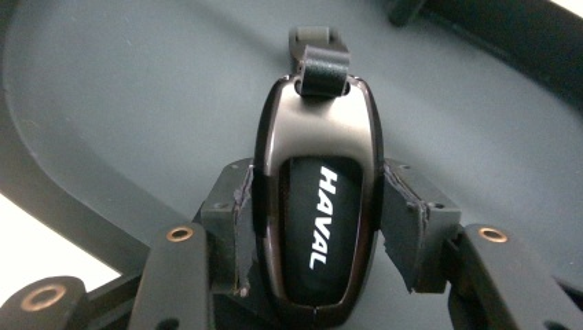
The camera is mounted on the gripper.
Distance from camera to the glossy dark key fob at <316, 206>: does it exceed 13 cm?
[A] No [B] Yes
A
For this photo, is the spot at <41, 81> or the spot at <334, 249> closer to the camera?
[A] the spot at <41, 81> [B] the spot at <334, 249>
B
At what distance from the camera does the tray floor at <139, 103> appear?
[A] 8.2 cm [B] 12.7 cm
B
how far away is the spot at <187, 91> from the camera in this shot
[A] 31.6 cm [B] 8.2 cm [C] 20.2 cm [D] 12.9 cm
D
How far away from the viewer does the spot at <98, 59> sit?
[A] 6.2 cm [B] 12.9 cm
B
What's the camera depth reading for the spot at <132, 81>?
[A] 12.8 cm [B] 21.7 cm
A
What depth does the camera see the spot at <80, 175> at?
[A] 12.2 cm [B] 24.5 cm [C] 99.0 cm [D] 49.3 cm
A
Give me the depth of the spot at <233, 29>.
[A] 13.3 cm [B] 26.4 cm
A
